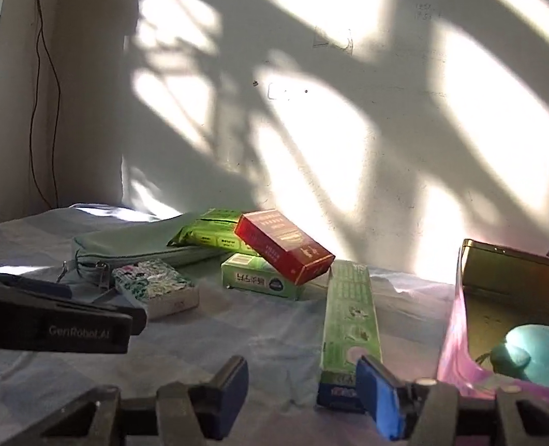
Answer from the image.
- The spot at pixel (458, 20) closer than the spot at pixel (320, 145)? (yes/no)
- yes
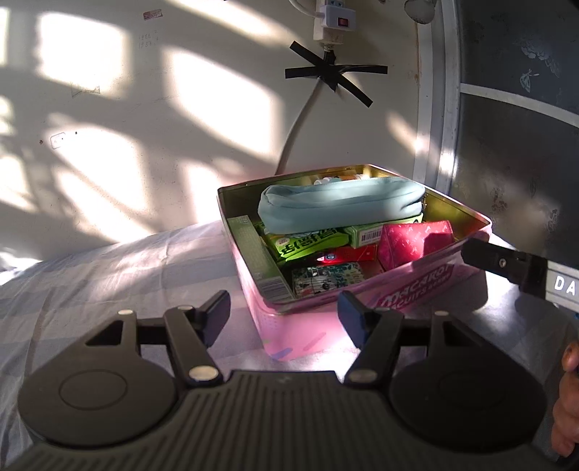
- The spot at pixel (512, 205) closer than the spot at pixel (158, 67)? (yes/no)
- no
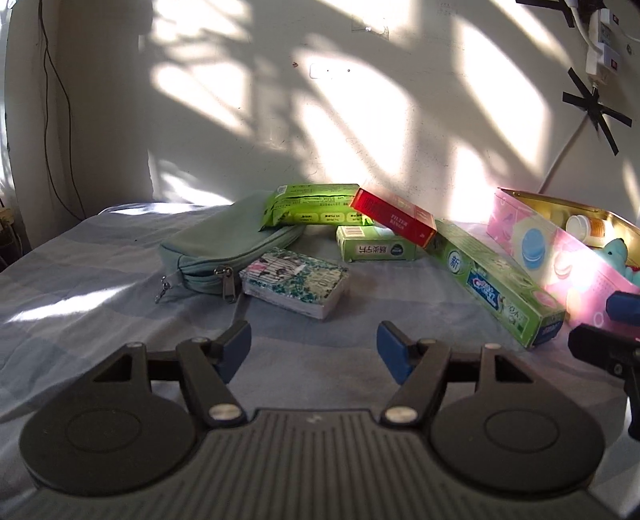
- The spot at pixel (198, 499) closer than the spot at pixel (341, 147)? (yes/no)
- yes
